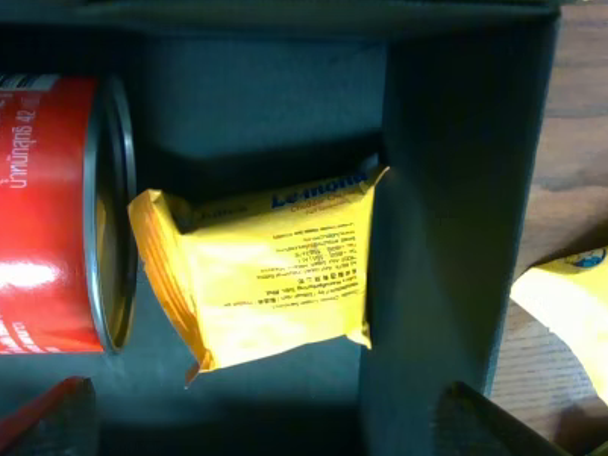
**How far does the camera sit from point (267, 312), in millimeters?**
145mm

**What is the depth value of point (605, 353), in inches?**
7.2in

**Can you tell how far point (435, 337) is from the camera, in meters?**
0.126m

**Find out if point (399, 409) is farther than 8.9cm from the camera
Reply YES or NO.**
YES

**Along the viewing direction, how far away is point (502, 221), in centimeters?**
9.7cm

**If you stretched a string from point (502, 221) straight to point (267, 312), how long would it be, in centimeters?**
7.3cm

